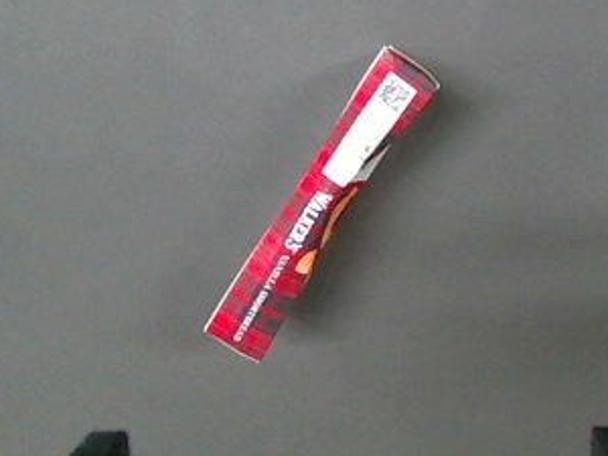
(1) Determine whether pixel [181, 59] is located at a distance greater than 20 centimetres from the camera. True or false?
Solution: True.
(2) What is the distance between the camera and pixel [104, 276]? Roughly is fine. Write numbers in words.
Solution: Sixty centimetres.
(3) What depth would a depth sensor at the camera report for pixel [254, 102]? Roughly is fine. Write numbers in words.
Solution: Fifty-six centimetres.
(4) depth from camera for pixel [410, 195]
Roughly is fine. Write numbers in words.
Solution: Fifty-six centimetres.
